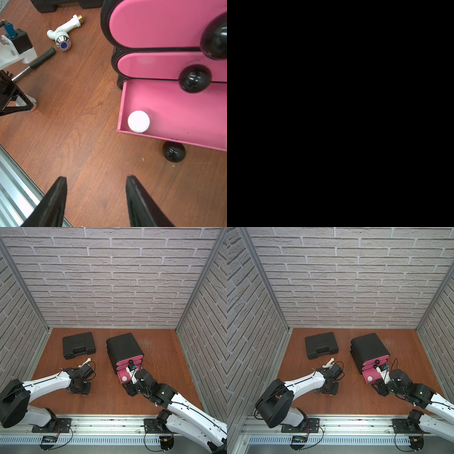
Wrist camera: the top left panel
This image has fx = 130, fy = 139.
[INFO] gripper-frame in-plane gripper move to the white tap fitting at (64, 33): Left: 8.8 centimetres, up: 10.9 centimetres.
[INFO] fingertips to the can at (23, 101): 26.6 centimetres.
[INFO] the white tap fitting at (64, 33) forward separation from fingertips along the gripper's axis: 30.6 centimetres.
